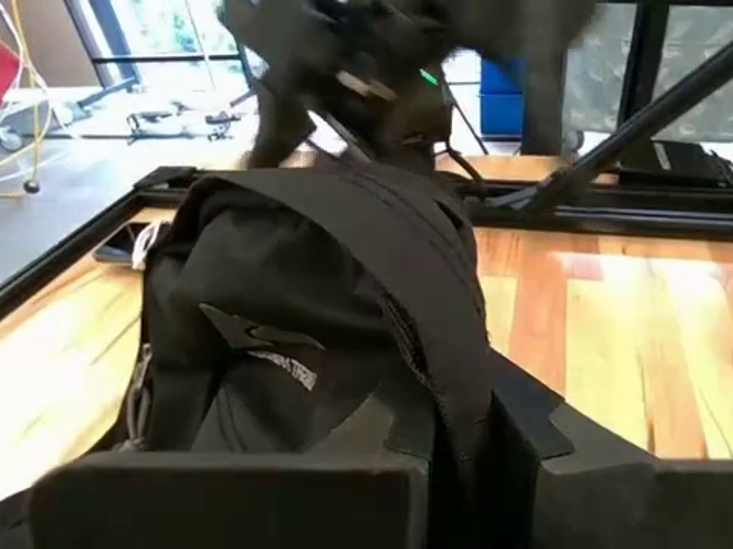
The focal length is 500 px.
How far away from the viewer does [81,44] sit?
3.44 m

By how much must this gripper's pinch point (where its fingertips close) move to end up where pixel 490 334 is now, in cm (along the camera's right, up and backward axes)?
(8.8, -3.1, -30.7)

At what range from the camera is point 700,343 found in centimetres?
37.5

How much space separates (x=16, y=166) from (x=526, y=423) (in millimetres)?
3555

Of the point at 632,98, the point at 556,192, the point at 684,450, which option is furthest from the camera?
the point at 632,98

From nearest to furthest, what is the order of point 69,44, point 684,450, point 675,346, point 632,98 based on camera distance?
point 684,450
point 675,346
point 632,98
point 69,44

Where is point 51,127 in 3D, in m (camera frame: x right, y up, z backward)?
(-2.045, 0.960, -3.371)

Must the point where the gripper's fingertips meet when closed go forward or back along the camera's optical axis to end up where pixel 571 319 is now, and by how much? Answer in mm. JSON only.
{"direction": "forward", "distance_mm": 309}

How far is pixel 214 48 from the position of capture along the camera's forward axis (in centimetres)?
329.9

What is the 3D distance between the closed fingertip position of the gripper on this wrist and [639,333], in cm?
35.4

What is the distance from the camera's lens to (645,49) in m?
1.19

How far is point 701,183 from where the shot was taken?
516 millimetres

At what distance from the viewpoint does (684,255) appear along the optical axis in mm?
464

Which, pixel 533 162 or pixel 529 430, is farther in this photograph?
pixel 533 162

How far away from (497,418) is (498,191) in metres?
0.54

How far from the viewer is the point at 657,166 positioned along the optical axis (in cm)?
53.6

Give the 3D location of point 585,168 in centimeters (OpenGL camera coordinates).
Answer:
(21.9, 10.6, -47.8)

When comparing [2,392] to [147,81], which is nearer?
[2,392]

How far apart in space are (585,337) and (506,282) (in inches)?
3.73

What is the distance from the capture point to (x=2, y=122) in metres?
3.21

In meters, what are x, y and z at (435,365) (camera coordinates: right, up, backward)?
(0.011, -0.014, -0.077)

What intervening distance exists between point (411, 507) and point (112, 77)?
4.21 m

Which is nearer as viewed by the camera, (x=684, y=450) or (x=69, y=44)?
(x=684, y=450)

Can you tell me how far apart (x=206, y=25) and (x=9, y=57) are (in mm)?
1184

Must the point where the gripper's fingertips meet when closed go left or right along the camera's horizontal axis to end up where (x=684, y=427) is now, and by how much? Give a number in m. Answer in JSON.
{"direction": "right", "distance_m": 0.199}

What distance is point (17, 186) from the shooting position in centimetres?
272.4
